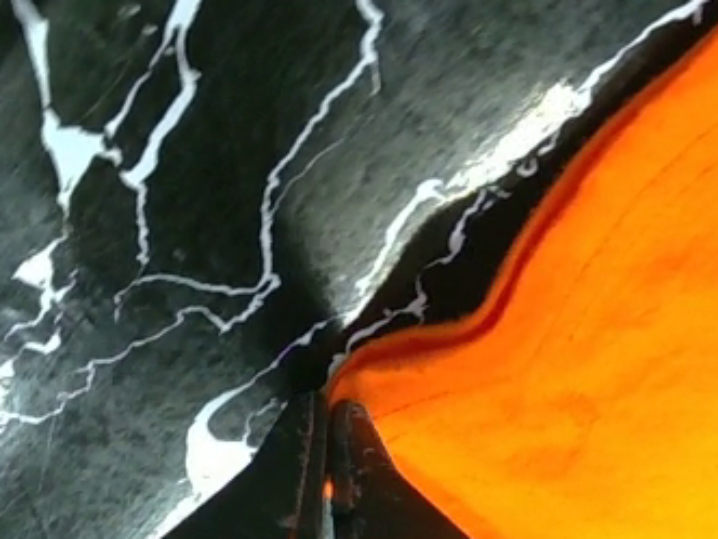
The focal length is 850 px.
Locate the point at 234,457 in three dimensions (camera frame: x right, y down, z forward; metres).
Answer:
(-0.023, 0.035, 0.153)

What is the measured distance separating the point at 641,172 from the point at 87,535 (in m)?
0.119

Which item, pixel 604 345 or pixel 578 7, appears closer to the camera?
pixel 578 7

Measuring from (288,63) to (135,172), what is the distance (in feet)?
0.086

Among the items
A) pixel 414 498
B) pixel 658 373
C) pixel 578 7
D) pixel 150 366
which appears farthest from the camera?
pixel 658 373

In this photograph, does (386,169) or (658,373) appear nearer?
(386,169)

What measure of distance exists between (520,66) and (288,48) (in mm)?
33

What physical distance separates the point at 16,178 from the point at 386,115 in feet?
0.171

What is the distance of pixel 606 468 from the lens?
17.2 centimetres

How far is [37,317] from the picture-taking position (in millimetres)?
128

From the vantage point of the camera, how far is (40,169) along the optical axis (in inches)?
4.54

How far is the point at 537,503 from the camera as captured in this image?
0.565 ft

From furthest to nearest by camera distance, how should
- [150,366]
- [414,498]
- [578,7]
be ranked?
[150,366], [578,7], [414,498]

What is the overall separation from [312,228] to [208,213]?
0.052 ft

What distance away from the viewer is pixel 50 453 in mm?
144

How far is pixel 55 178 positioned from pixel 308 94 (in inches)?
1.45

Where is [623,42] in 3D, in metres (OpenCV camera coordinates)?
(0.037, -0.032, 0.122)

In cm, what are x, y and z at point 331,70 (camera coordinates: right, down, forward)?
(-0.4, -2.7, 11.6)

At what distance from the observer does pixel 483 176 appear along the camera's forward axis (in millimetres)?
130

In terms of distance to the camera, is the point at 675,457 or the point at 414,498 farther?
the point at 675,457

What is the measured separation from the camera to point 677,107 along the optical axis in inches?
5.00

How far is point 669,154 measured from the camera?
0.430 ft

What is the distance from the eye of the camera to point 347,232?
0.429ft
